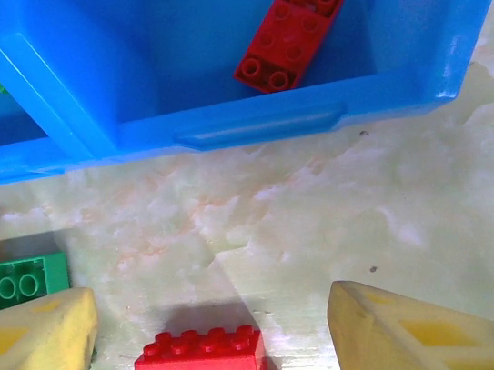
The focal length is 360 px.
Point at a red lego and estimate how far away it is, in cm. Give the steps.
Pixel: (290, 35)
Edge pixels: (264, 20), (317, 49)
Apparent size = sqrt((317 - 264)^2 + (49 - 20)^2) = 60 px
True size: about 3.2 cm
Distance = focal length * true size / apparent size = 360 * 3.2 / 60 = 19.2 cm
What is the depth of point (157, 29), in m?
0.223
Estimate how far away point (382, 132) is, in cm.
18.8
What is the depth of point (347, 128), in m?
0.193
